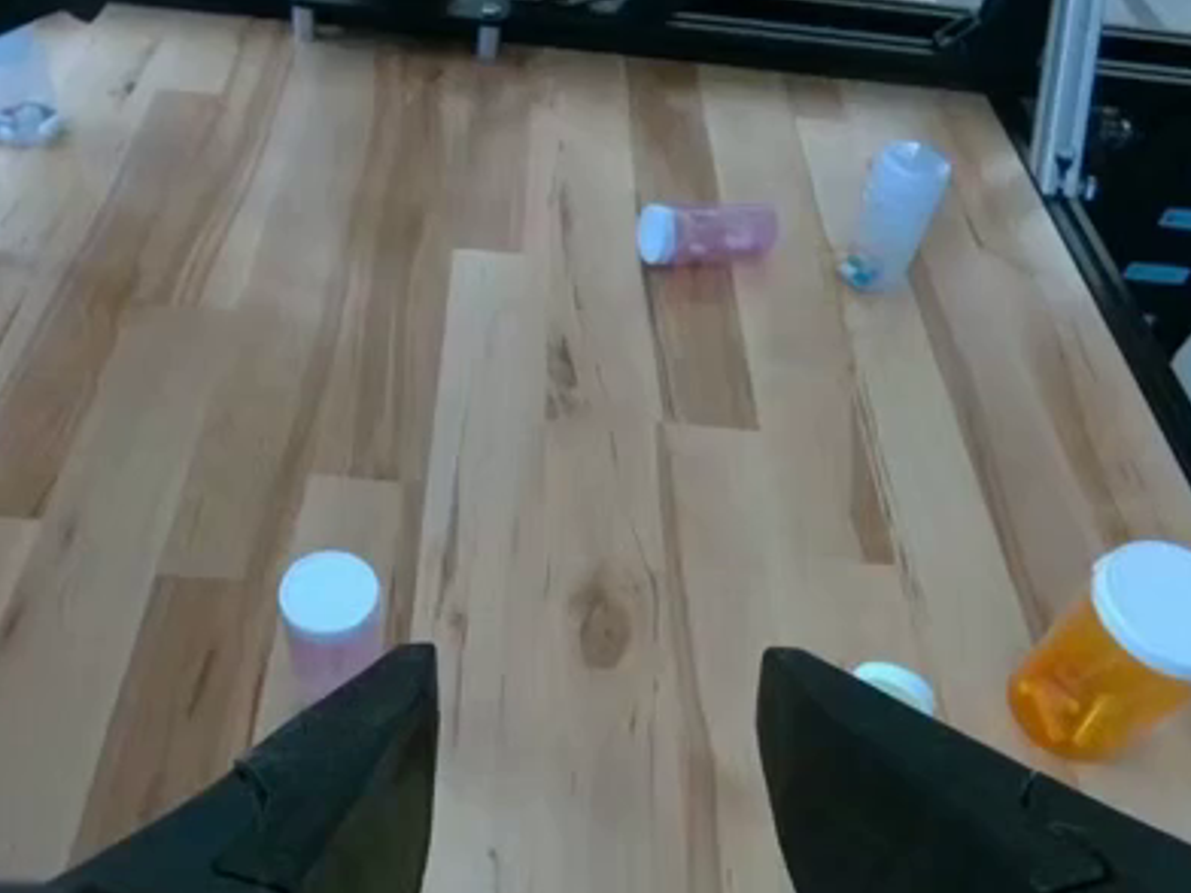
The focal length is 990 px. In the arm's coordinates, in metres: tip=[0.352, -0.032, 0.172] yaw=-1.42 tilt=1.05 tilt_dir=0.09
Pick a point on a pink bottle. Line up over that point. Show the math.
Pink bottle: pixel (329, 605)
Where the gripper would land: below the image
Offset right in the image ≈ -0.050 m
Offset up in the image ≈ 0.095 m
Image right, in the arm's axes = (cos(yaw), sin(yaw)) = (cos(-1.42), sin(-1.42)) = (0.150, -0.989)
Image up, in the arm's axes = (-sin(yaw), cos(yaw)) = (0.989, 0.150)
Move = offset right · image right + offset up · image up = -0.050 · (0.150, -0.989) + 0.095 · (0.989, 0.150) = (0.086, 0.064) m
New position = tip + move = (0.352, -0.032) + (0.086, 0.064) = (0.438, 0.032) m
Distance to move = √(0.086² + 0.064²) = 0.107 m
Already lined up (within 0.02 m)? 0.107 ≥ 0.02, so no
